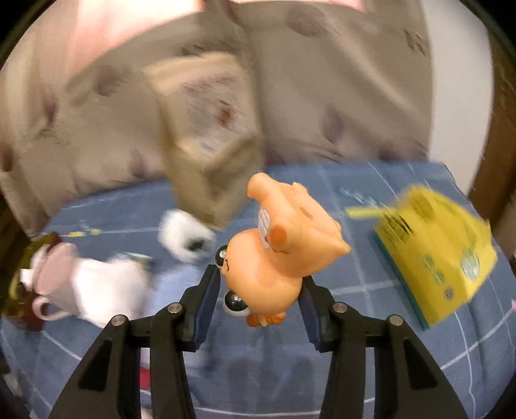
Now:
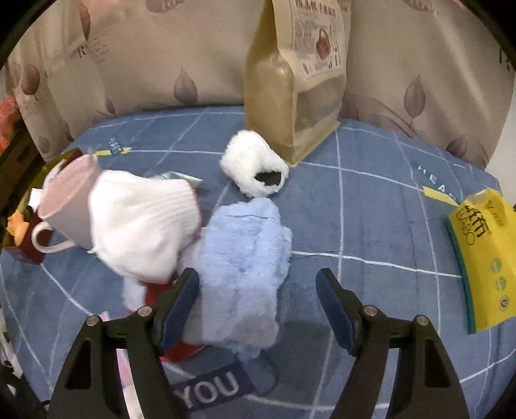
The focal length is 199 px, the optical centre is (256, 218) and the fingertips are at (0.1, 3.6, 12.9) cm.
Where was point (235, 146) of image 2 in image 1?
[165, 226]
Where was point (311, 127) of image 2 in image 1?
[227, 192]
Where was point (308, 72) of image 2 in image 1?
[211, 149]
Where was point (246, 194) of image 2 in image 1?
[181, 261]
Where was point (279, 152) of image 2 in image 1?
[205, 220]
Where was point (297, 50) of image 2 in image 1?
[197, 134]
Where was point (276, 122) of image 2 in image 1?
[196, 197]
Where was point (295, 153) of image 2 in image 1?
[217, 218]
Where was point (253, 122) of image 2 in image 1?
[182, 198]
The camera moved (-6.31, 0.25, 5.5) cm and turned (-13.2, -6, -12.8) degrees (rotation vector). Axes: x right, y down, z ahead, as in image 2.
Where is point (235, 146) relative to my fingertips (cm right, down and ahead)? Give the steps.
Same point in image 1: (165, 226)
Lens distortion: too large to triangulate
Depth ~ 19.2 cm
Right of the camera ~ -2.2 cm
Down from the camera ~ -7.3 cm
Offset = (right, down, depth) - fingertips = (-2.2, -7.3, 19.2) - (0.1, 3.6, 12.9) = (-2.3, -10.9, 6.3) cm
Would the fingertips close on that exact spot? no
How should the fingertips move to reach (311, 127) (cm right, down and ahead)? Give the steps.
Same point in image 1: (227, 192)
Lens distortion: too large to triangulate
Depth ~ 21.9 cm
Right of the camera ~ 6.6 cm
Down from the camera ~ -11.1 cm
Offset = (right, down, depth) - fingertips = (6.6, -11.1, 21.9) - (0.1, 3.6, 12.9) = (6.5, -14.7, 9.0) cm
Would the fingertips close on that exact spot? no
